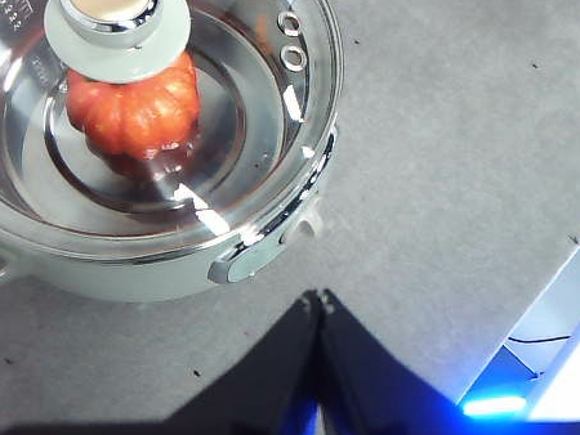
Please tell me the depth of the surface at [325, 22] as seen from the camera. Use inches. Roughly is fine. Just the number. -> 14
Please tell me the depth of the orange pumpkin at pixel [135, 112] as seen from the camera. Use inches. Roughly is fine. Just the number. -> 13
Please tell me the depth of the surface at [206, 130] as seen from the camera. Use inches. Roughly is fine. Just the number. -> 17
Please tell me the depth of the surface at [386, 225] as seen from the camera. Use inches. Roughly is fine. Just the number. -> 18
